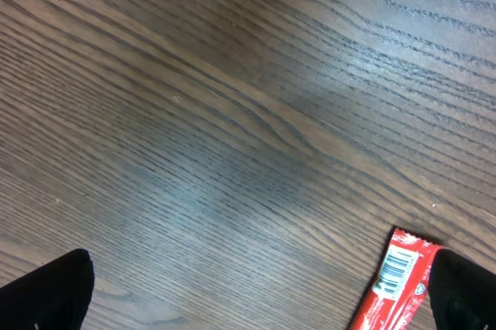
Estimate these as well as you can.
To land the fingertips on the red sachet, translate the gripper nine centimetres right, nine centimetres down and seven centimetres forward.
